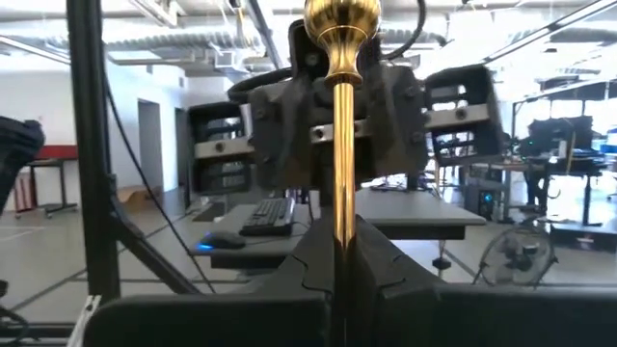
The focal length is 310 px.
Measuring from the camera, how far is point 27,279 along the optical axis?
2778 mm

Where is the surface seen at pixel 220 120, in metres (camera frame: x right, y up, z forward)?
(-0.055, 0.035, 0.200)

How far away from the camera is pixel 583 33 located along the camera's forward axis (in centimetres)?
393.3

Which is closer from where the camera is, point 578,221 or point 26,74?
point 578,221

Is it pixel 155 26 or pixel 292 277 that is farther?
pixel 155 26

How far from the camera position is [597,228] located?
3332mm

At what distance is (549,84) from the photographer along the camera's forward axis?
14.530 feet

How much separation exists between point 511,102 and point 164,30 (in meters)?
5.022

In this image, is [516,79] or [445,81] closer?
[445,81]

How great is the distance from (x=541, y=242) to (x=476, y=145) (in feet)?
8.996

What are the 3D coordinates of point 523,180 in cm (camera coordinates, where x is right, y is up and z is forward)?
(285.6, -7.6, 405.1)

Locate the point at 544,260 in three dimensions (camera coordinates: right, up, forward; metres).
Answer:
(1.743, -0.628, 2.258)

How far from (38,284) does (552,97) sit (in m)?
6.364

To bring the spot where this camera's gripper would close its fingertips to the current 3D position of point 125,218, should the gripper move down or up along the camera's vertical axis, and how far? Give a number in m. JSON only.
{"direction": "down", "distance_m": 0.049}

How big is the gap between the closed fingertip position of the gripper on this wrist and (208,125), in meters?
0.126

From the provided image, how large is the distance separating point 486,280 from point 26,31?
18.928ft

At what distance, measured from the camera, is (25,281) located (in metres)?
2.712

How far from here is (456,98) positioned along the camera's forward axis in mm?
188

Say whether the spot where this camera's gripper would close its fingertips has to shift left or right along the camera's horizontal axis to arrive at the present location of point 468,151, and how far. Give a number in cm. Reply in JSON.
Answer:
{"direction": "right", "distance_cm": 8.8}

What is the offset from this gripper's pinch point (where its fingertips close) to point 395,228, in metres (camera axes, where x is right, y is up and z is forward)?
(0.220, -0.120, 0.691)

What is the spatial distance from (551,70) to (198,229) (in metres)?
5.408

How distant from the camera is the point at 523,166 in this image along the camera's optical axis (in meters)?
3.927

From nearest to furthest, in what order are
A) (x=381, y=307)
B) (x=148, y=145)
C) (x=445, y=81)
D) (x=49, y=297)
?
(x=381, y=307) < (x=445, y=81) < (x=49, y=297) < (x=148, y=145)

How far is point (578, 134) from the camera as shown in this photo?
355.8cm

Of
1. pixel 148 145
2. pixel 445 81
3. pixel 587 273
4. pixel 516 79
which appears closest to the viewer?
pixel 445 81

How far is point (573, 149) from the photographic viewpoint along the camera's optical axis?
3.572m

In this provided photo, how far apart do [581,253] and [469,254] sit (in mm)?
1156
